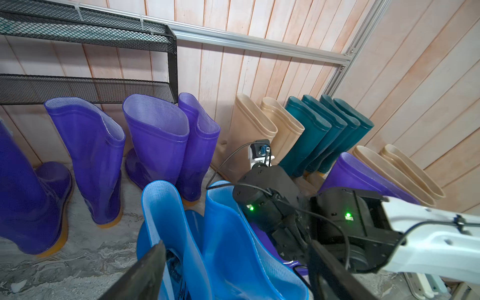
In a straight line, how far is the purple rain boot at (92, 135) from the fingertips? That's about 36.1 cm.
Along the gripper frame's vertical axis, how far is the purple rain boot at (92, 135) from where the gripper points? Go 2.8 cm down.
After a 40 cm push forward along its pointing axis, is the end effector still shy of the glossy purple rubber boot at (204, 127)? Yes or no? No.
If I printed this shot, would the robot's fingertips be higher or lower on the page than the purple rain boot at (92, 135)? The robot's fingertips are lower in the shot.
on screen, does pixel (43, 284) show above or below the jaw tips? In the image, pixel (43, 284) is below the jaw tips.
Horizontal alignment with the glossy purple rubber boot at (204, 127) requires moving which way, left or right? That's left.
